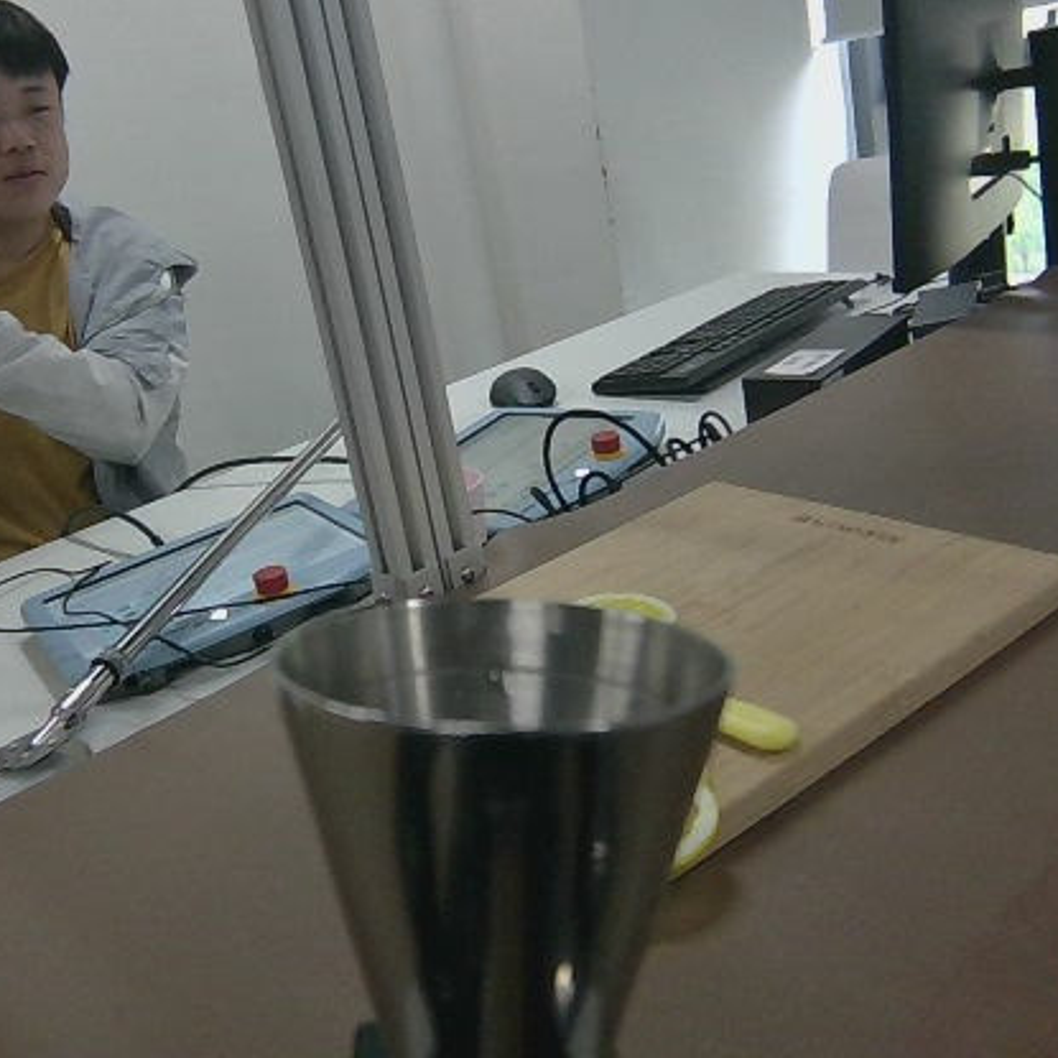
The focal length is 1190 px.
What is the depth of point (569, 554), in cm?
71.1
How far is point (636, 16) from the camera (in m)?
2.537
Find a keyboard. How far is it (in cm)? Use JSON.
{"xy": [697, 358], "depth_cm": 141.3}
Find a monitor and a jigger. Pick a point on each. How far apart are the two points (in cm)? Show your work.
Monitor: at (959, 65), depth ≈ 114.6 cm
Jigger: at (500, 753), depth ≈ 11.8 cm
Offset across the image ≈ 67.1 cm
Depth offset = 114.6 - 11.8 = 102.8 cm
Straight-line distance = sqrt(offset across the image^2 + depth offset^2) = sqrt(67.1^2 + 102.8^2) = 122.8 cm
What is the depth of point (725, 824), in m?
0.456
